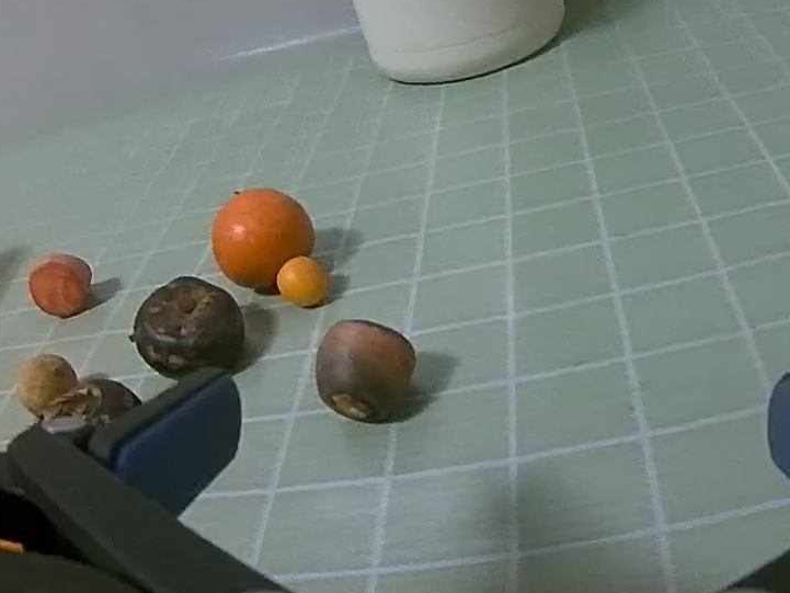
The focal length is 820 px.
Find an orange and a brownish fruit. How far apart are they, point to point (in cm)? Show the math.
Orange: at (262, 229), depth ≈ 31.5 cm
Brownish fruit: at (365, 363), depth ≈ 23.9 cm
Difference across the image ≈ 6.6 cm
Depth difference = 31.5 - 23.9 = 7.6 cm
Total distance = √(difference across the image² + depth difference²) = √(6.6² + 7.6²) = 10.1 cm
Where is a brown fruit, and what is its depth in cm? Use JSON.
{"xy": [61, 280], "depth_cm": 34.2}
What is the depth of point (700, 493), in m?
0.195
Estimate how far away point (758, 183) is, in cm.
31.9
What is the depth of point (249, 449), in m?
0.249
